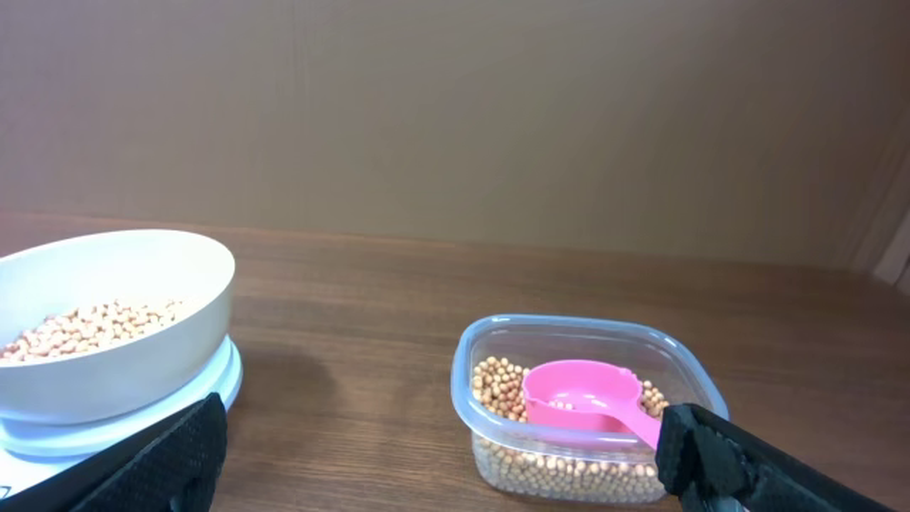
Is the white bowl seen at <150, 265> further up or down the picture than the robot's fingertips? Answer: Up.
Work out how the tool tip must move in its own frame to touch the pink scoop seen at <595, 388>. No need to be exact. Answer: Right 10 cm, down 14 cm and forward 18 cm.
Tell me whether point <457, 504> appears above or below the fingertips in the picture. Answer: Below.
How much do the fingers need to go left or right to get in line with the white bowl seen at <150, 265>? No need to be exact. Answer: Left 24 cm.
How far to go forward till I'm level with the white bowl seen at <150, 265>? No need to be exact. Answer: Around 26 cm.
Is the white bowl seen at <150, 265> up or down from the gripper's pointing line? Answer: Down.
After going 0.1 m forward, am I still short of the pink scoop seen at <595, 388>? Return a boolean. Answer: True
